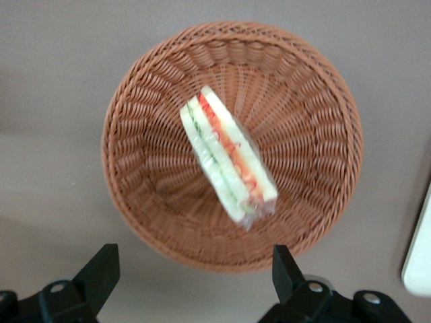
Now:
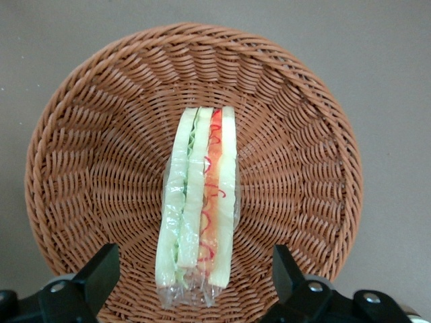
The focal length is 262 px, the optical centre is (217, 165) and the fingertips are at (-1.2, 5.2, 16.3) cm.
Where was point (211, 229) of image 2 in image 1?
[244, 169]
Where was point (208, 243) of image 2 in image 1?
[248, 179]
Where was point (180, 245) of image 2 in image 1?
[233, 192]
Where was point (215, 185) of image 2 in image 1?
[230, 143]
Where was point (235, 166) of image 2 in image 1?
[234, 122]
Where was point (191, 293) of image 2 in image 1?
[257, 211]
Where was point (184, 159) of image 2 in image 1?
[201, 141]
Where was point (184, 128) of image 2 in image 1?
[187, 122]
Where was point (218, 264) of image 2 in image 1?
[263, 186]
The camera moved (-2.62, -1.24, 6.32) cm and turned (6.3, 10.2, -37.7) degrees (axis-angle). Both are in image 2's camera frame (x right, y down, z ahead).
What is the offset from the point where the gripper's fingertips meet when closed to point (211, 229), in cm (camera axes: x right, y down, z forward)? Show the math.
In image 1: (244, 169)
Lens distortion: small
Without the rotation = (244, 169) rotated by (-6.3, -10.2, 37.7) degrees = (183, 197)
Disparity in y = 197 - 229 = -32 px
Pixels from centre = 197 - 165 = 32 px
Depth = (focal length · move down - pixels from centre · move ahead) / disparity = (262 · (-1.24) - 32 · 6.32) / (-32) = (-324.88 - 202.24) / (-32) = -527.12 / (-32) = 16.5 cm
Right of the camera = (x - centre x) · depth / focal length = (211 - 217) · 16.5 / 262 = -0.4 cm
Down from the camera = (y - centre y) · depth / focal length = (229 - 165) · 16.5 / 262 = 4.0 cm
Offset = (right, down, depth) - fingertips = (-0.4, 4.0, 16.5) - (-1.2, 5.2, 16.3) = (0.8, -1.2, 0.2) cm
Would closing now pinch that exact spot? maybe
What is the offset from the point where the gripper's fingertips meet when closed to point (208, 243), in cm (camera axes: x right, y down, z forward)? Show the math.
In image 1: (248, 179)
Lens distortion: small
Without the rotation = (248, 179) rotated by (-6.3, -10.2, 37.7) degrees = (180, 208)
Disparity in y = 208 - 243 = -35 px
Pixels from centre = 208 - 165 = 43 px
Depth = (focal length · move down - pixels from centre · move ahead) / disparity = (262 · (-1.24) - 43 · 6.32) / (-35) = (-324.88 - 271.76) / (-35) = -596.64 / (-35) = 17.0 cm
Right of the camera = (x - centre x) · depth / focal length = (208 - 217) · 17.0 / 262 = -0.6 cm
Down from the camera = (y - centre y) · depth / focal length = (243 - 165) · 17.0 / 262 = 5.1 cm
Offset = (right, down, depth) - fingertips = (-0.6, 5.1, 17.0) - (-1.2, 5.2, 16.3) = (0.6, -0.1, 0.7) cm
Would closing now pinch that exact spot? maybe
